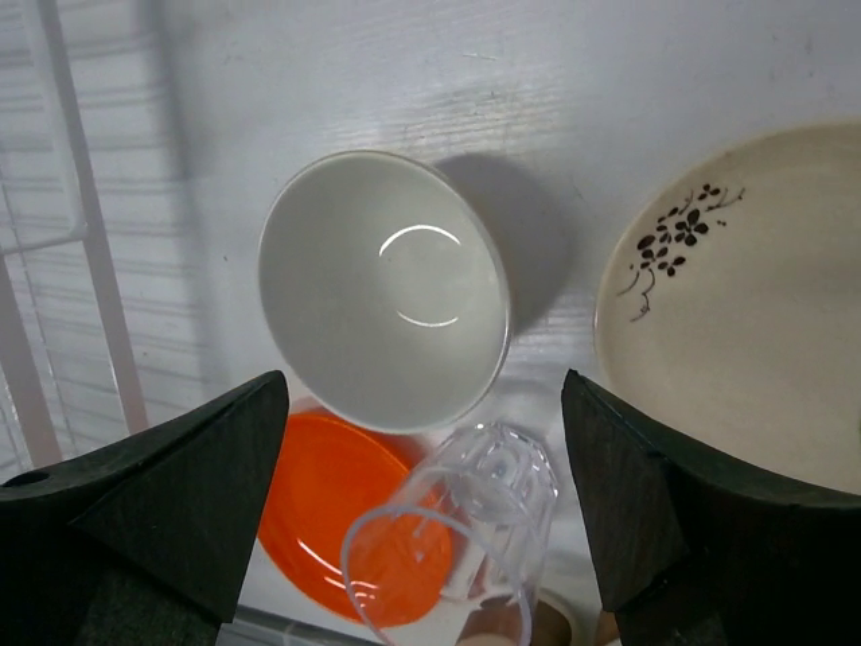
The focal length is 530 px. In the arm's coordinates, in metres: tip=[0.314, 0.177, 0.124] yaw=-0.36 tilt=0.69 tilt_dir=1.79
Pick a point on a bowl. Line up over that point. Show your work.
Bowl: pixel (386, 302)
Spot straight below the gripper: (534, 290)
Offset right in the image ≈ -0.079 m
Offset up in the image ≈ -0.014 m
Image right, in the arm's axes = (cos(yaw), sin(yaw)) = (cos(-0.36), sin(-0.36)) = (0.936, -0.352)
Image up, in the arm's axes = (-sin(yaw), cos(yaw)) = (0.352, 0.936)
Move = offset right × image right + offset up × image up = -0.079 × (0.936, -0.352) + (-0.014) × (0.352, 0.936) = (-0.079, 0.015) m
Target = tip + move = (0.314, 0.177) + (-0.079, 0.015) = (0.235, 0.192) m
Length of the move = √((-0.079)² + 0.015²) = 0.080 m
Lined up to begin with (within 0.02 m)? 0.080 ≥ 0.02, so no
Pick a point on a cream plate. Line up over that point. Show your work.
Cream plate: pixel (728, 333)
Spot straight below the gripper: (534, 290)
Offset right in the image ≈ 0.082 m
Offset up in the image ≈ -0.009 m
Image right, in the arm's axes = (cos(yaw), sin(yaw)) = (cos(-0.36), sin(-0.36)) = (0.936, -0.352)
Image up, in the arm's axes = (-sin(yaw), cos(yaw)) = (0.352, 0.936)
Move = offset right × image right + offset up × image up = 0.082 × (0.936, -0.352) + (-0.009) × (0.352, 0.936) = (0.074, -0.037) m
Target = tip + move = (0.314, 0.177) + (0.074, -0.037) = (0.388, 0.140) m
Length of the move = √(0.074² + (-0.037)²) = 0.083 m
Lined up to begin with (within 0.02 m)? 0.083 ≥ 0.02, so no
